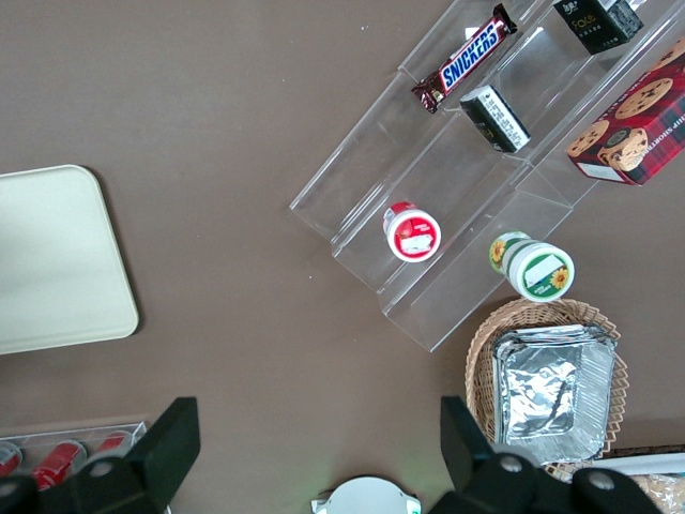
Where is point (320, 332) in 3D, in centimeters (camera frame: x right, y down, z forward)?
(-4.4, 12.1, 65.5)

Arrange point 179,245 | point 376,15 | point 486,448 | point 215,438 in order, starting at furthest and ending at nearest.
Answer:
point 215,438 → point 179,245 → point 376,15 → point 486,448

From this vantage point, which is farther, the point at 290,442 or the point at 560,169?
the point at 290,442

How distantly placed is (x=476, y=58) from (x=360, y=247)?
277mm

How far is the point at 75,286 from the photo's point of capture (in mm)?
620

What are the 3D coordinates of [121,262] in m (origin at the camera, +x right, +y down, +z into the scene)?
(-0.326, 0.013, 0.612)

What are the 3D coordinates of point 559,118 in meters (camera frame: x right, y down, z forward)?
(0.277, -0.179, 0.564)

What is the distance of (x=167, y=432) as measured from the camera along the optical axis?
0.388 ft

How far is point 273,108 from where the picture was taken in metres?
0.560

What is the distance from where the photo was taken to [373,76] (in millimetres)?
552

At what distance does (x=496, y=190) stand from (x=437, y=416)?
1.249 feet

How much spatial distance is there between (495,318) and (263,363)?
14.15 inches

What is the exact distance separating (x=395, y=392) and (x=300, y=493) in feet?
0.837

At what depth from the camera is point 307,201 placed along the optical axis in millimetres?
593

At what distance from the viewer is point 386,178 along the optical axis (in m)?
0.588

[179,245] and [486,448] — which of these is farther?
[179,245]

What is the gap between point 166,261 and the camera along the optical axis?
0.616m

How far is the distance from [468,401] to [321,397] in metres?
0.230

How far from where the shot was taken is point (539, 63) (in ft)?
1.810

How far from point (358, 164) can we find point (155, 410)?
19.88 inches

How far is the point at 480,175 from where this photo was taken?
599mm

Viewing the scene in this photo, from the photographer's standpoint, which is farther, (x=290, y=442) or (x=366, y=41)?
(x=290, y=442)

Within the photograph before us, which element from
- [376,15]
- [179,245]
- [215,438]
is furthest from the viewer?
[215,438]
